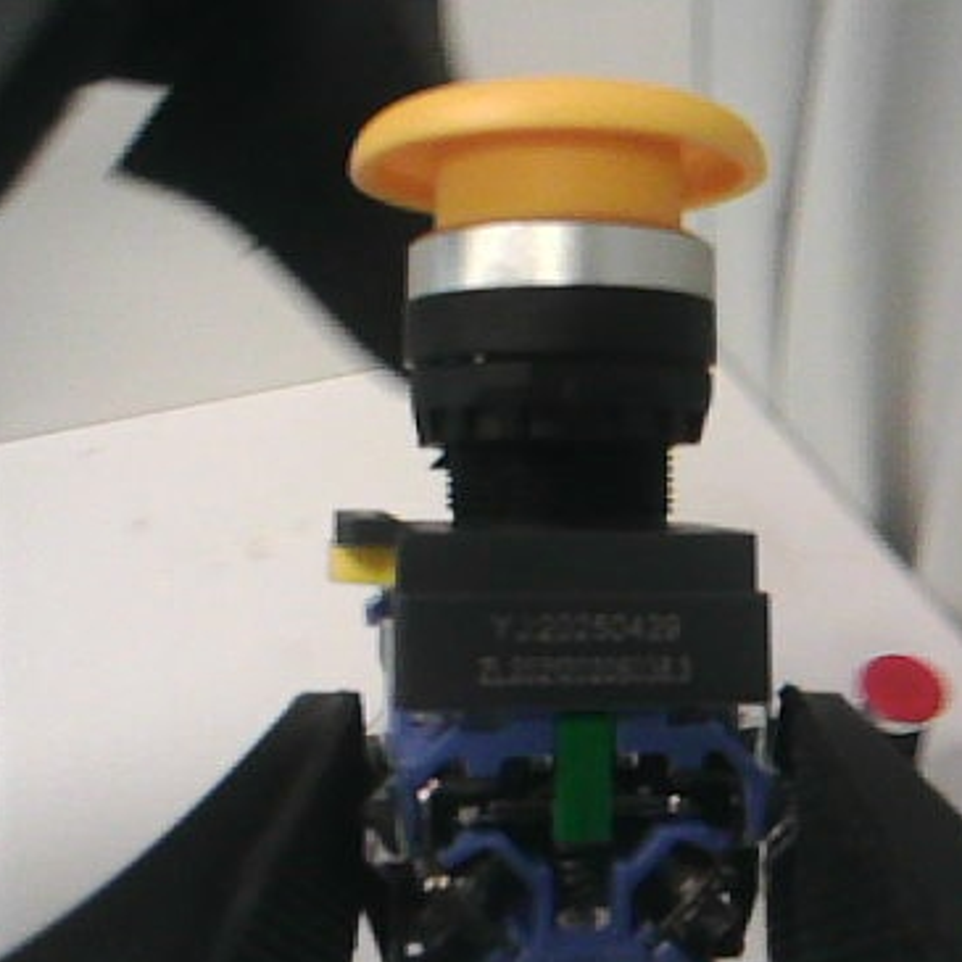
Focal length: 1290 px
Query: Looking at this picture, how long is the yellow button at [578, 148] in cm? Number only.
Result: 3.7
Query: Can you tell how far the yellow button at [578, 148] is from the camera in cm? Number only.
Result: 11.0
Query: gripper aperture needed for the yellow button at [578, 148] in cm? Number only.
Result: 1.1
